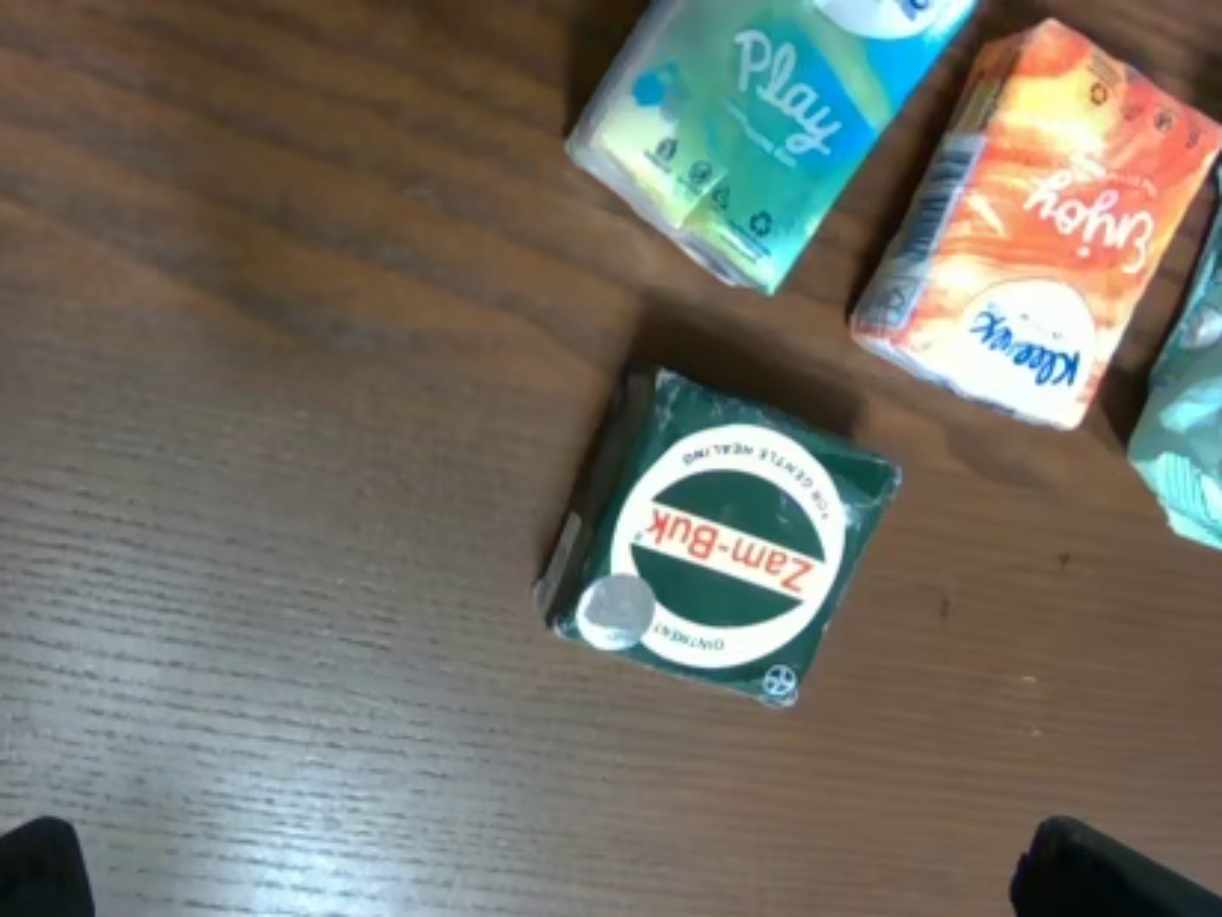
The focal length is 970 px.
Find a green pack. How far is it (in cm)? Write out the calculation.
Pixel: (731, 503)
Endpoints: (664, 670), (767, 411)
Span in pixels = √((767 − 664)² + (670 − 411)²) = 279 px
Physical span ≈ 6.1 cm
Depth = focal length × physical span ÷ span in pixels = 970 × 6.1 ÷ 279 = 21.2 cm
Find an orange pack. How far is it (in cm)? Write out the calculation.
Pixel: (1075, 158)
Endpoints: (955, 391), (1118, 64)
Span in pixels = √((1118 − 955)² + (391 − 64)²) = 365 px
Physical span ≈ 7.4 cm
Depth = focal length × physical span ÷ span in pixels = 970 × 7.4 ÷ 365 = 19.7 cm
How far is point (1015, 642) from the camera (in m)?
0.266
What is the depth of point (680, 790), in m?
0.252
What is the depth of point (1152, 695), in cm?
28.3
